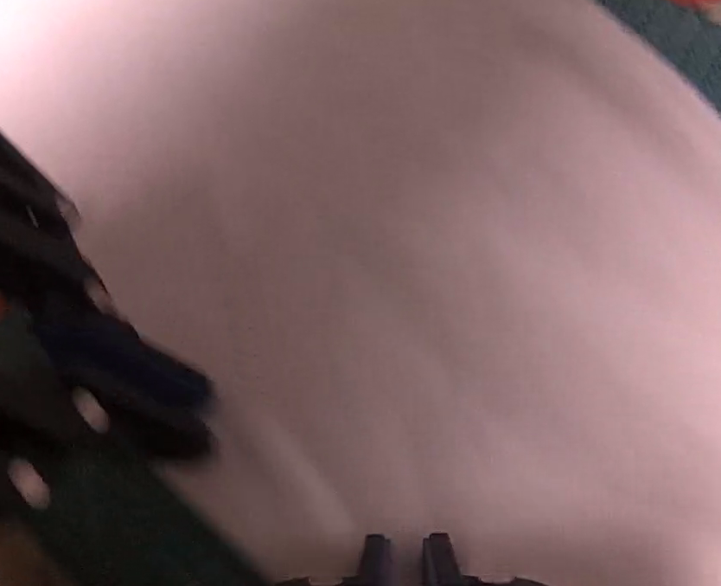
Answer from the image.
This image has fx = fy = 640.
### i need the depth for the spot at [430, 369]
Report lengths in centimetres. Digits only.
19.2

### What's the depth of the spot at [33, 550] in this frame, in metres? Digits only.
0.213

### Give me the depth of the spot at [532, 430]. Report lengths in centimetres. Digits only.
17.8

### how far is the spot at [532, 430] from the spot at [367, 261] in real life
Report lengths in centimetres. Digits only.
7.5

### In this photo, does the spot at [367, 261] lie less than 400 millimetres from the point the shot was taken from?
yes

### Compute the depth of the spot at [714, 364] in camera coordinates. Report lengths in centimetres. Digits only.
17.1

